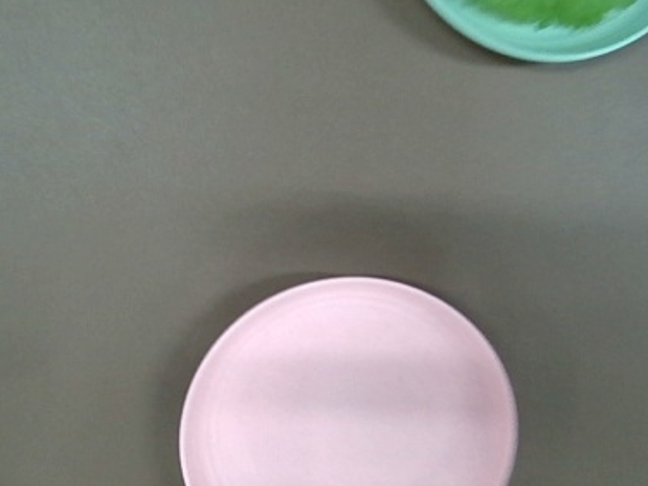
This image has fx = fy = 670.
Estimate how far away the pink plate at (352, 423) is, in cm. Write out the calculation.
True span ≈ 19.9 cm
Edges: (181, 436), (516, 436)
Span in pixels = 516 - 181 = 335 px
Distance = focal length × true span / span in pixels = 670 × 19.9 / 335 = 39.8 cm
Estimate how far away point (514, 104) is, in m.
0.388
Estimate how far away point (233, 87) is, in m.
0.365
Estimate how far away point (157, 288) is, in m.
0.384
